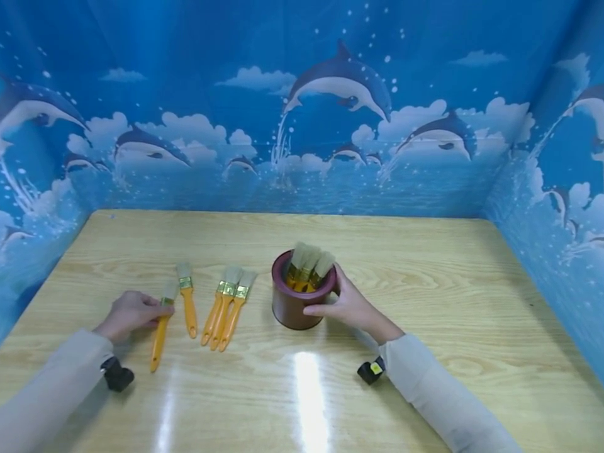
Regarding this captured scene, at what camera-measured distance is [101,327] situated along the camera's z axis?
40.9 cm

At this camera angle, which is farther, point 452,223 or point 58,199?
point 452,223

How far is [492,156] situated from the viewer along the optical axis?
2.106 feet

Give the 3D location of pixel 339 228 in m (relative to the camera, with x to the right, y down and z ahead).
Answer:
(0.092, 0.006, 0.735)

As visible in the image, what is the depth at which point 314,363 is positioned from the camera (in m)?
0.500

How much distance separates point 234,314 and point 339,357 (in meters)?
0.204

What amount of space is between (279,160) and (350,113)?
169 mm

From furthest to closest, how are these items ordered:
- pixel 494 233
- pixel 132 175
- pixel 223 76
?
pixel 494 233, pixel 132 175, pixel 223 76

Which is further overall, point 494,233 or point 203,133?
point 494,233

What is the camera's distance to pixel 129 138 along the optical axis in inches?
22.42

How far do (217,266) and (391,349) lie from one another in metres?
0.372

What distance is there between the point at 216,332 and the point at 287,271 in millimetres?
180

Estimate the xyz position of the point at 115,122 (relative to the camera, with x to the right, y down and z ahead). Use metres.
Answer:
(-0.357, -0.220, 0.549)

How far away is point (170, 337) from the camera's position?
51.1cm

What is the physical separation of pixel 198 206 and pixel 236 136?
0.773 feet

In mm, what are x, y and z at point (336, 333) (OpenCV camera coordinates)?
(62, 214, 545)

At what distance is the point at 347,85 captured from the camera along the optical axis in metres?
0.516

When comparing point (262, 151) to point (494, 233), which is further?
point (494, 233)

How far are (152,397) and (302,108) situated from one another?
582mm

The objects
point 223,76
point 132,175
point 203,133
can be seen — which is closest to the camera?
point 223,76

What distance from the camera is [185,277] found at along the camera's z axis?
0.591m

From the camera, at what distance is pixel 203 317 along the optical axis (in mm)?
536

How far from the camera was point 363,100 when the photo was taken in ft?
1.771
